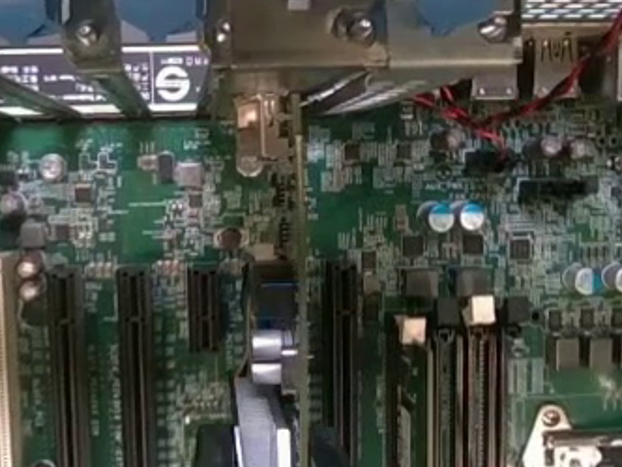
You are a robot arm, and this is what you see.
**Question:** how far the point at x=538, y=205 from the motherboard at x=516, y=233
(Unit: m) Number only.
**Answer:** 0.011

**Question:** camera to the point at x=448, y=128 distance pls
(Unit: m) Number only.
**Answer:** 0.227

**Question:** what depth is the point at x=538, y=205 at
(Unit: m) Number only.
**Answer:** 0.236

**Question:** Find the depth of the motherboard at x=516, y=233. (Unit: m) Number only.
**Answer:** 0.235

